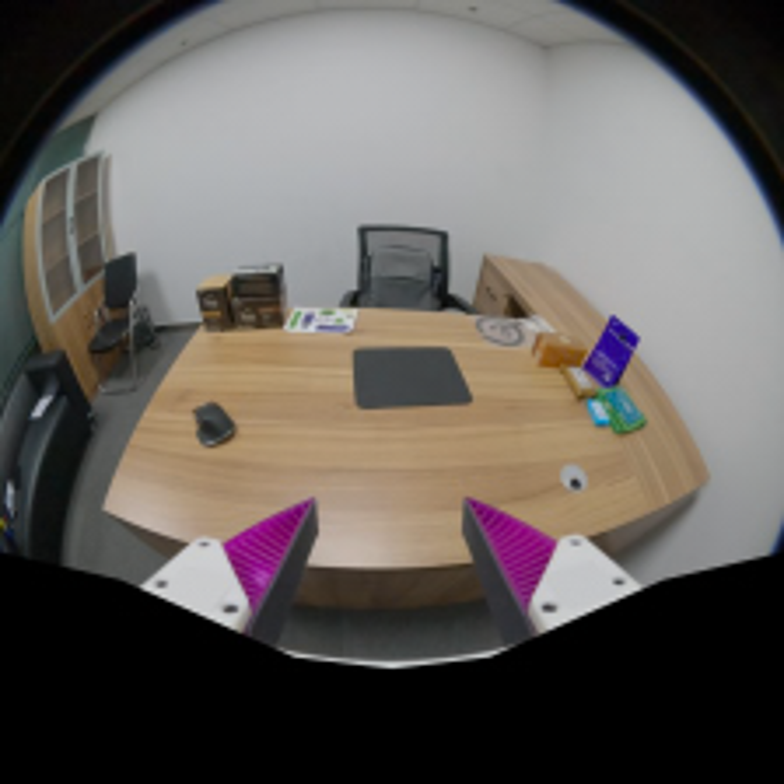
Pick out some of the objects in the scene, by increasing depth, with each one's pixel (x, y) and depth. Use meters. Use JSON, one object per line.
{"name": "black computer mouse", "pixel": [215, 425], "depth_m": 0.511}
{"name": "green snack packet", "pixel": [621, 411], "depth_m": 0.645}
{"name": "blue packet", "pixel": [596, 407], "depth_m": 0.660}
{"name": "blue packet", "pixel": [617, 344], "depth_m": 0.696}
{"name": "brown cardboard box", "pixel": [215, 292], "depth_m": 0.699}
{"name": "black mouse pad", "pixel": [407, 376], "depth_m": 0.705}
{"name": "brown cardboard box", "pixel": [579, 383], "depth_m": 0.708}
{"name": "orange box", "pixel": [551, 348], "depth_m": 0.753}
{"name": "brown cardboard box", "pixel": [250, 313], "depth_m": 0.767}
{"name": "black chair", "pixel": [400, 267], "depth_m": 1.228}

